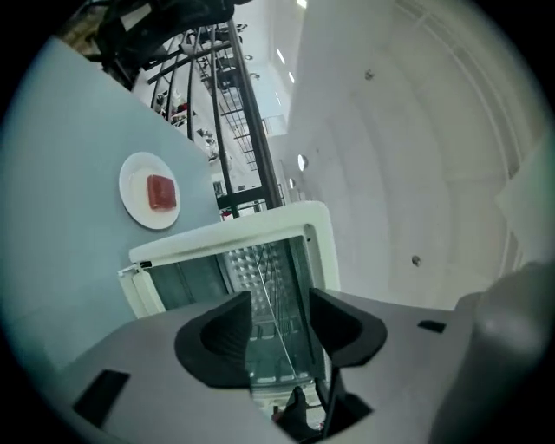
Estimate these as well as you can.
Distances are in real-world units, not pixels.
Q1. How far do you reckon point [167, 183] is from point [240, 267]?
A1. 28.9 cm

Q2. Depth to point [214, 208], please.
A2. 46.0 cm

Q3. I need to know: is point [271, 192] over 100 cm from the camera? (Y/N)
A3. N

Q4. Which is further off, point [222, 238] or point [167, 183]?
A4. point [167, 183]

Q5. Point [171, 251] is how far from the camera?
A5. 10.8 cm

